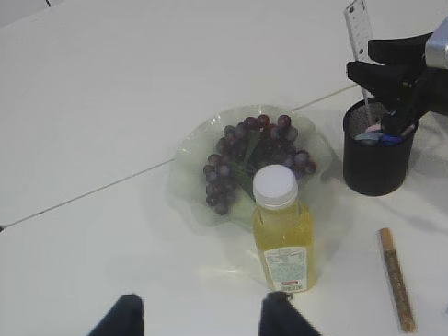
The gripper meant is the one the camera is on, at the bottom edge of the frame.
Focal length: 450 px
| gripper advance to level with the bottle (inches) | 11.8 |
| side shift to align with the bottle (inches) | right by 3.2 |
